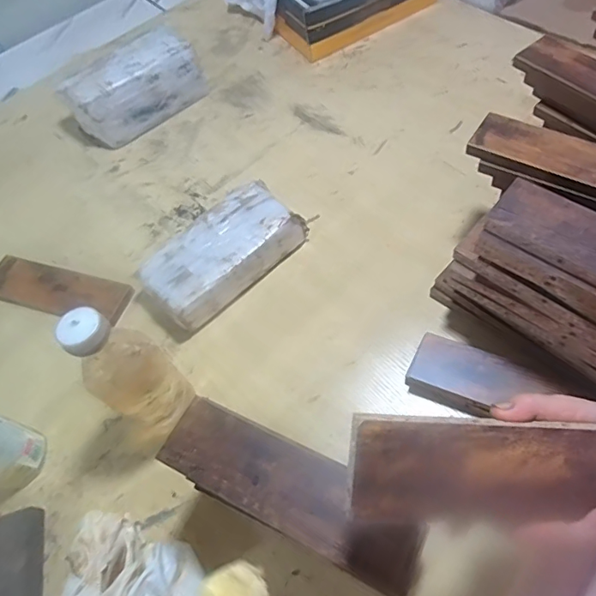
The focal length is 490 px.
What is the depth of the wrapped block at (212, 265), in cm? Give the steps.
Endpoints: (156, 308), (283, 204)
True size ≈ 22.0 cm
Size in pixels = √((283 - 156)² + (308 - 204)²) = 164 px
Distance = focal length · true size / size in pixels = 490 · 22.0 / 164 = 65.7 cm
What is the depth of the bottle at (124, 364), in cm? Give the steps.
Endpoints: (64, 314), (180, 419)
True size ≈ 15.7 cm
Size in pixels = √((180 - 64)² + (419 - 314)²) = 156 px
Distance = focal length · true size / size in pixels = 490 · 15.7 / 156 = 49.3 cm
